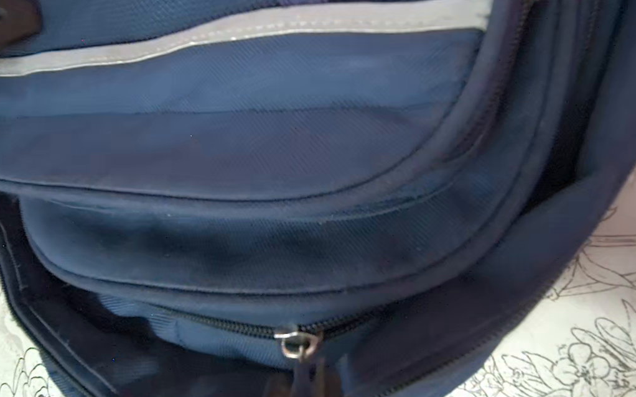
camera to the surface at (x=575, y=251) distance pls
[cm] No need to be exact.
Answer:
Looks like 14cm.
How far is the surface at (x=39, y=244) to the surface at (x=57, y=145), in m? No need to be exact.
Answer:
Straight line: 0.04m.
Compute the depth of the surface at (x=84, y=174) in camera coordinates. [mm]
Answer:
Its depth is about 145mm.
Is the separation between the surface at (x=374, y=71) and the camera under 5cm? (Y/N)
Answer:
N.
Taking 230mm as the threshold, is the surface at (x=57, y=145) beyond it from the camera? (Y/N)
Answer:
N.
